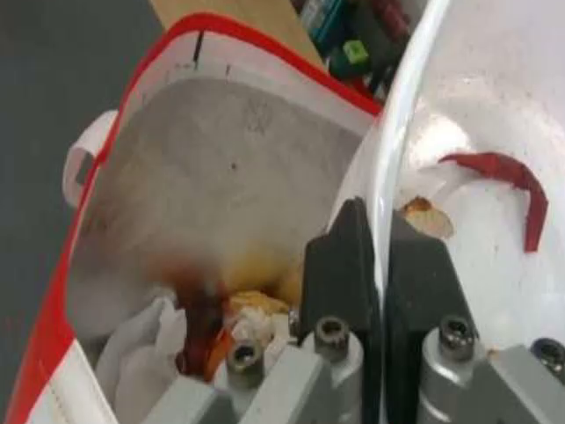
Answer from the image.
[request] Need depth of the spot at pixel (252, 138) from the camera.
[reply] 0.302 metres
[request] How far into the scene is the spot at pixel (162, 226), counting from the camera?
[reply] 0.335 metres
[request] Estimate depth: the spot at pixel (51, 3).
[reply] 0.519 metres
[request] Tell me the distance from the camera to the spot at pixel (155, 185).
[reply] 0.304 metres
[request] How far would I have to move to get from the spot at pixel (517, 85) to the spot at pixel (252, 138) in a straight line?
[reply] 0.169 metres
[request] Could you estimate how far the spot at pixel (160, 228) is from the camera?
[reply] 0.336 metres
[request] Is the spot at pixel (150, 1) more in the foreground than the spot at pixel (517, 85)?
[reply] No
